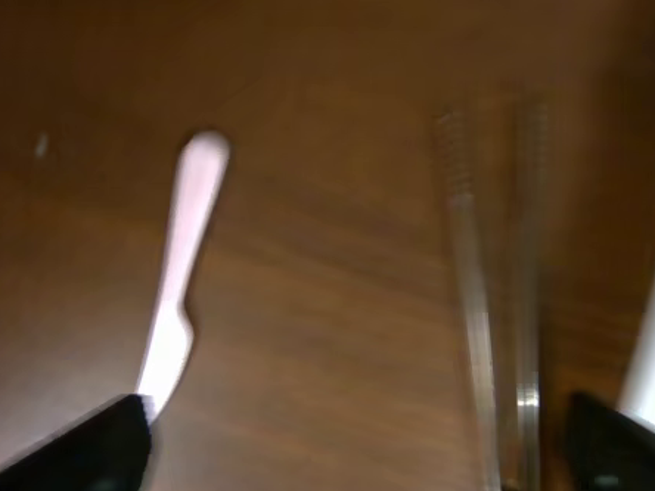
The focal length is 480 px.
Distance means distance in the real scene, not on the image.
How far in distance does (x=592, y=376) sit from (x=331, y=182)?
171 mm

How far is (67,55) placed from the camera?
10.52 inches

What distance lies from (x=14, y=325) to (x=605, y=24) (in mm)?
357

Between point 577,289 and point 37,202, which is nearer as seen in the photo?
point 577,289

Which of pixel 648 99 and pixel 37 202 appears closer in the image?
pixel 648 99

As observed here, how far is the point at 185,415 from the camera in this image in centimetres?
27.5

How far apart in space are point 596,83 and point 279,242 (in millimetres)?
180

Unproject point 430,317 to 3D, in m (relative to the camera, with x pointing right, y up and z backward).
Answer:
(0.054, -0.038, -0.250)

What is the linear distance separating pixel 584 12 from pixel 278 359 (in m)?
0.237

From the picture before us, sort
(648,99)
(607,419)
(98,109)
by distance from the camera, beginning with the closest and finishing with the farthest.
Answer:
(607,419) → (648,99) → (98,109)

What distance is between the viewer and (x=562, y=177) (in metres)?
0.234

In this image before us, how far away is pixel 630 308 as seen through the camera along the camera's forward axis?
234mm

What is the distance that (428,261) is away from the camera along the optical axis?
24.8cm

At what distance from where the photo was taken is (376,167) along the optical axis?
0.248 m

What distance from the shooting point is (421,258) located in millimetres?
248

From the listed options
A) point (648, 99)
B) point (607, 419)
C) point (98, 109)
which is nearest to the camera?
point (607, 419)

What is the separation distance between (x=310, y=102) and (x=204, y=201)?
0.077m

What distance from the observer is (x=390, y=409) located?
258mm

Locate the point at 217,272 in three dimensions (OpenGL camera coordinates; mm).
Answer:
(-59, -15, -265)

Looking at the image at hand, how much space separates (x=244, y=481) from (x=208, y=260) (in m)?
0.128

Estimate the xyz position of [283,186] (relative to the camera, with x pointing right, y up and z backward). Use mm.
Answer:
(-23, 31, -256)

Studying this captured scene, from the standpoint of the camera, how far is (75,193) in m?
0.273
